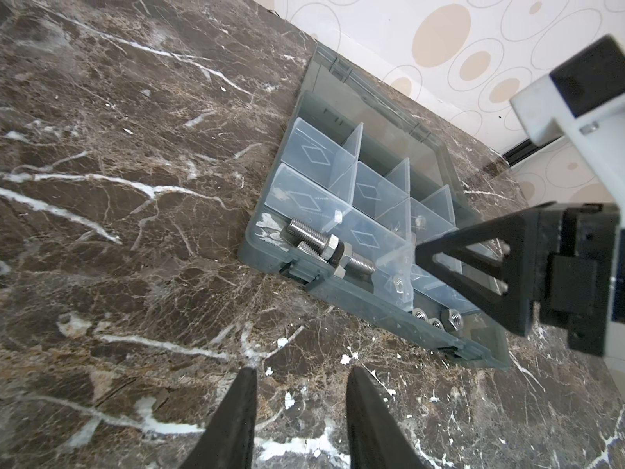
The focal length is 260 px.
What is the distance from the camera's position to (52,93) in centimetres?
20.1

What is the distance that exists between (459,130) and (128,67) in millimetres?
675

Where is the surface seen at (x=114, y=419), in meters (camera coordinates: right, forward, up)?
(-0.115, 0.147, -0.100)

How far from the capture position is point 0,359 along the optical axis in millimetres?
134

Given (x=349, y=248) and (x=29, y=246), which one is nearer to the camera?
(x=29, y=246)

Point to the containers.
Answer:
(359, 302)

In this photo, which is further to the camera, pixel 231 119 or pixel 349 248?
pixel 231 119

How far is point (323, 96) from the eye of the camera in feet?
1.314

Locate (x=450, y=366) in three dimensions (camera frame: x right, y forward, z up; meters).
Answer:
(0.157, 0.307, -0.140)

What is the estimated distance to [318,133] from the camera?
0.852ft

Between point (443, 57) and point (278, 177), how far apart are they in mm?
541

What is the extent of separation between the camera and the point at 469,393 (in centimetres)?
30.4

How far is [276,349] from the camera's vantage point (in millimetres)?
212

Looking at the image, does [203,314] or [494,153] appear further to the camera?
[494,153]

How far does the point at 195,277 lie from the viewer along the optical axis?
0.202 meters

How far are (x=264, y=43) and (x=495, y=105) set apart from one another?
1.918ft

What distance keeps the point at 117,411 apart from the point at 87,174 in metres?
0.155

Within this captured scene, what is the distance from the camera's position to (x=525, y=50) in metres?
0.557
